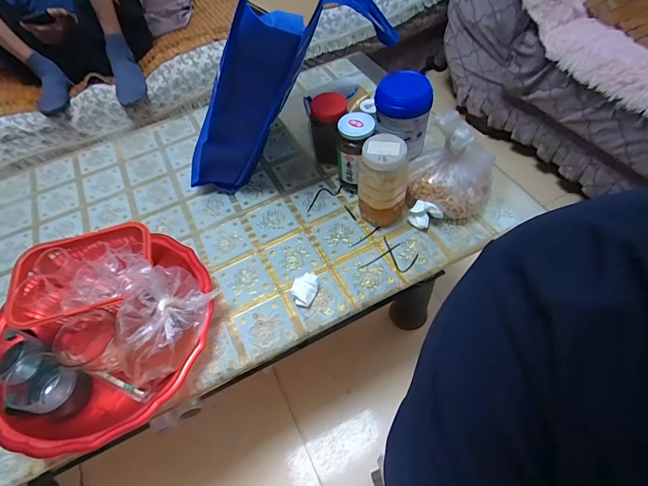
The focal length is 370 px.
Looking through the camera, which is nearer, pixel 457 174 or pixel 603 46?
pixel 457 174

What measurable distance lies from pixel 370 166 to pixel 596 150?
916 mm

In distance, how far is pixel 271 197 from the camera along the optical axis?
77.9 centimetres

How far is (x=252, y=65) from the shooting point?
1.831 ft

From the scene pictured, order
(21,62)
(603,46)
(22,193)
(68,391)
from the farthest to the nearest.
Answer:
(21,62), (603,46), (22,193), (68,391)

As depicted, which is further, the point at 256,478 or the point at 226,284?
the point at 256,478

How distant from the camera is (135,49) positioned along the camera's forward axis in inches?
52.71

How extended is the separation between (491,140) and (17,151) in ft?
5.513

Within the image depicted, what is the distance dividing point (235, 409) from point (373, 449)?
0.361m

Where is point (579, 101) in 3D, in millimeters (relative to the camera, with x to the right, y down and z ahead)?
(743, -413, 1074)

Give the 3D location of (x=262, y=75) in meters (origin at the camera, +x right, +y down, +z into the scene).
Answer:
(-0.096, -0.262, 0.577)

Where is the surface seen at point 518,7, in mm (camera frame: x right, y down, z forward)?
(608, -736, 1152)

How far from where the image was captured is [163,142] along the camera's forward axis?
3.058ft

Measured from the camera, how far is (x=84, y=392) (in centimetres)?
55.1

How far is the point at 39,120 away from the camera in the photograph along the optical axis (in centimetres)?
117.4

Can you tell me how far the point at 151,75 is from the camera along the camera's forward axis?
50.21 inches

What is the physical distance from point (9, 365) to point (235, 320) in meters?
0.327

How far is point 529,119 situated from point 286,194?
1010mm

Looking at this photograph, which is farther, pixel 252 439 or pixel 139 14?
pixel 139 14

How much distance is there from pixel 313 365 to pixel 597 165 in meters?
1.042

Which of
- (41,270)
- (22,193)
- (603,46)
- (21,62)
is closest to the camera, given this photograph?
(41,270)

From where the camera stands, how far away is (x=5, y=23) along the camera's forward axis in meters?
1.134

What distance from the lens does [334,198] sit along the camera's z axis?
2.503ft
